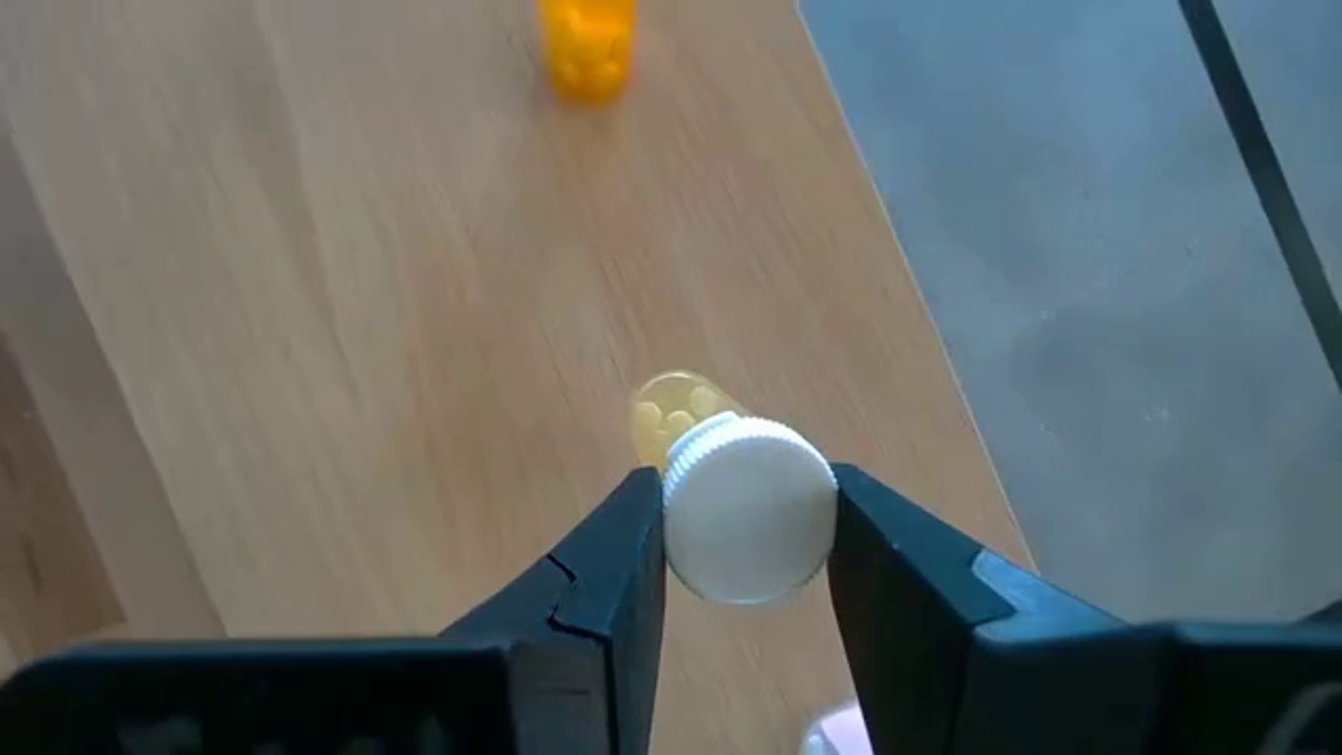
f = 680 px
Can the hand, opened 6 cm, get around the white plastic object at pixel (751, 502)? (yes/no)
yes
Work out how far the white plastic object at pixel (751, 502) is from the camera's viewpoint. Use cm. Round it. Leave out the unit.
9
